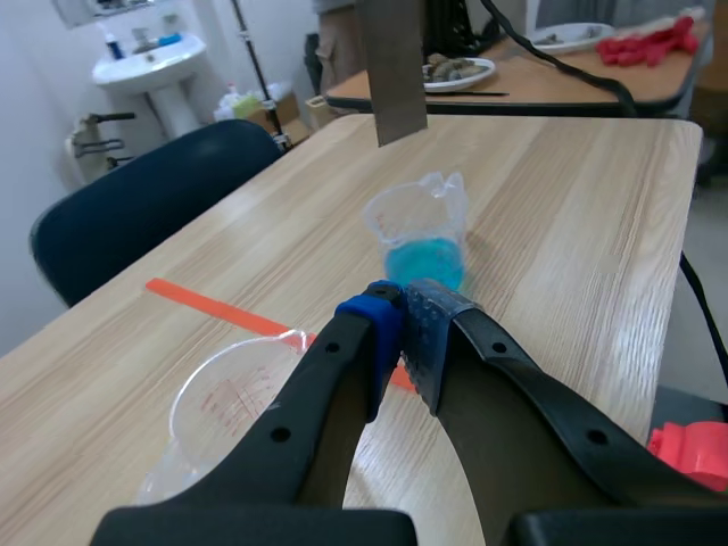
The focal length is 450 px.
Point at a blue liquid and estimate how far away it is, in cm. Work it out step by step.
Pixel: (428, 258)
Opposite edges: (384, 258), (463, 265)
Span in the image = sqrt((463 - 384)**2 + (265 - 258)**2) = 79 px
Actual span ~ 7.3 cm
Distance from the camera = focal length * actual span / span in the image = 450 * 7.3 / 79 = 41.6 cm
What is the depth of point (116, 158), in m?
2.31
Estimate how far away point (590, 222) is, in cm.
46.5
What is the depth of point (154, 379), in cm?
41.9
